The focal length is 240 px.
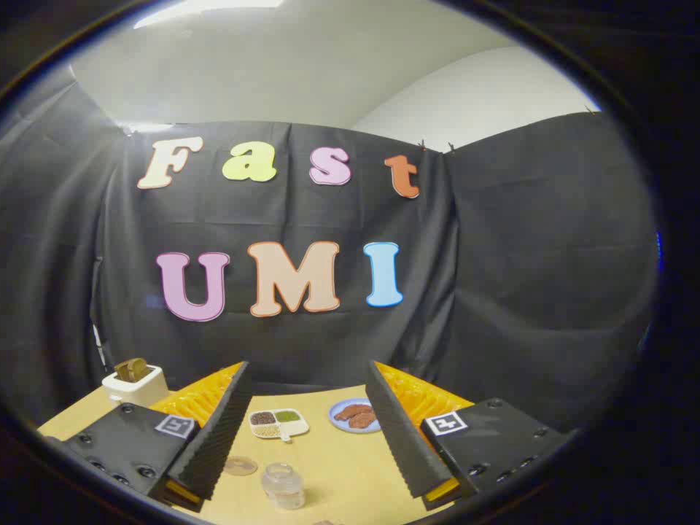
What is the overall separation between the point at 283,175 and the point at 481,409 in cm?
102.9

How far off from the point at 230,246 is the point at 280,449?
0.802 meters

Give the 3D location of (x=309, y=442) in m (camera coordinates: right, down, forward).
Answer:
(-0.077, 0.508, 0.418)

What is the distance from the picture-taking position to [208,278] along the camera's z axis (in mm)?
801

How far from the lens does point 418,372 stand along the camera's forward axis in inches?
34.87

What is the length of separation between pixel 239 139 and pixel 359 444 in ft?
4.458

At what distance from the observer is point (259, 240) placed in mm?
864

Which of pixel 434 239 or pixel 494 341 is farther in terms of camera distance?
pixel 434 239

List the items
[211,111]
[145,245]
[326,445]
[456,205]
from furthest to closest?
[211,111] > [456,205] > [145,245] > [326,445]

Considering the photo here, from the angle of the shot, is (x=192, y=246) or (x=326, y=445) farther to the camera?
(x=192, y=246)

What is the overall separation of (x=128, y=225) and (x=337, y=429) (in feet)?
3.954

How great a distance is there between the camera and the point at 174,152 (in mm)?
790

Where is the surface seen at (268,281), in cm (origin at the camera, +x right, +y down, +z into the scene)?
(-30.3, 7.9, 85.8)

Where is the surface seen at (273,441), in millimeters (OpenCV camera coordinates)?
(-167, 505, 403)

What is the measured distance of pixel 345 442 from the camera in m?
0.426

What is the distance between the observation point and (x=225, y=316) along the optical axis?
0.807 metres

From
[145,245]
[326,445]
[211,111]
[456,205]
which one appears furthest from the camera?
[211,111]

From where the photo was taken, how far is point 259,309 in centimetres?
84.0

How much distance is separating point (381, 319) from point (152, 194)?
1187 mm

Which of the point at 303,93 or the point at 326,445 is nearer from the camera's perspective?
the point at 326,445

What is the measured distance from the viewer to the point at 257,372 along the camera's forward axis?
0.813 meters

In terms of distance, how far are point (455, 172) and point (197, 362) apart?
5.129ft

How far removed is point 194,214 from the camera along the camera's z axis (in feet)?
2.636
